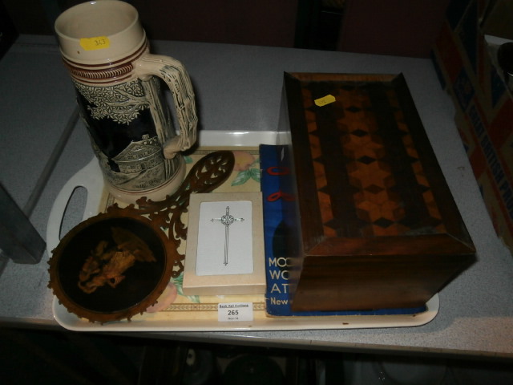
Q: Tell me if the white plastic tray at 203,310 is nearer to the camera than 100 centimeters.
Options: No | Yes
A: Yes
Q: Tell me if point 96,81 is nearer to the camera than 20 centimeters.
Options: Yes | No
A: No
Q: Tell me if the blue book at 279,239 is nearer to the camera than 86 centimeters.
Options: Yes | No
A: Yes
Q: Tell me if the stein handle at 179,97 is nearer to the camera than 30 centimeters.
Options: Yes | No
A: No
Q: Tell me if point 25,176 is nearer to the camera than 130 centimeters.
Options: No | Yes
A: Yes
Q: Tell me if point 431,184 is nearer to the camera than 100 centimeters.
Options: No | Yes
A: Yes
